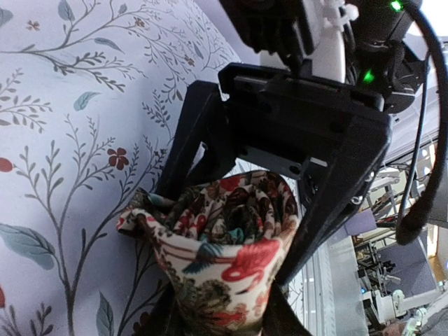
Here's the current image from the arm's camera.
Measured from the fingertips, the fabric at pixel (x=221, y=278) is 45 mm away.
